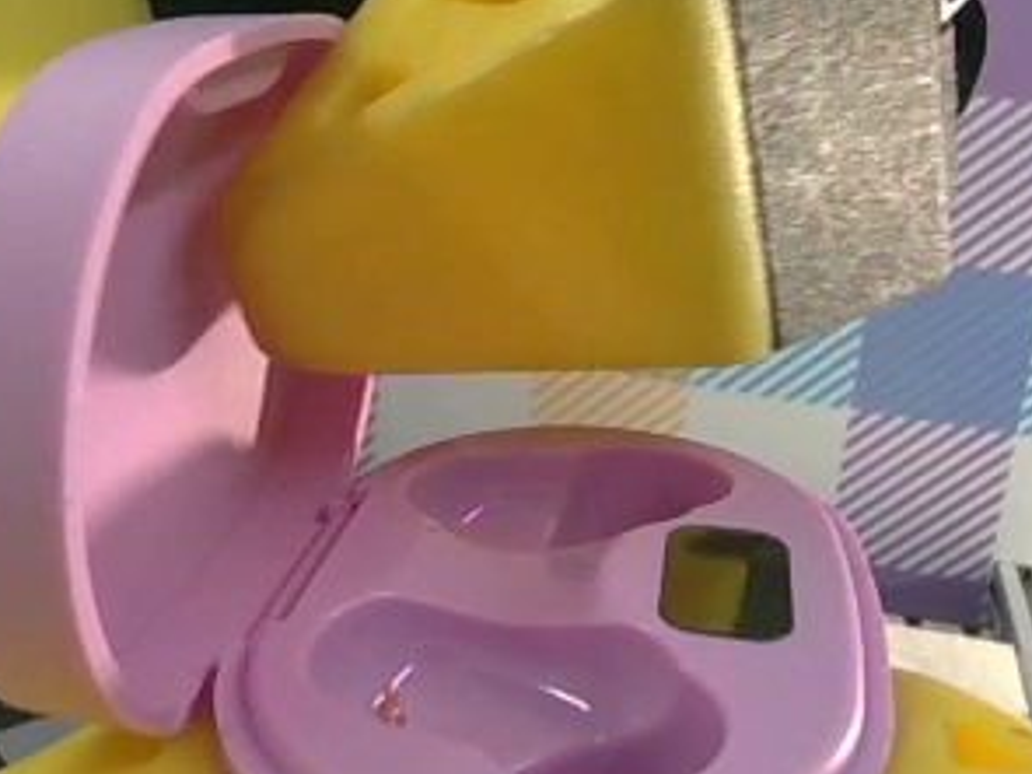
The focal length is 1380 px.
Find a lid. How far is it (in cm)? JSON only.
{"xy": [127, 471], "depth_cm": 8.5}
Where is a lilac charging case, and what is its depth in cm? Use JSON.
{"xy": [547, 691], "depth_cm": 7.8}
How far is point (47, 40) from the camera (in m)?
0.174
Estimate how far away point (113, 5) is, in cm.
18.2
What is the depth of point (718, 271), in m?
0.098
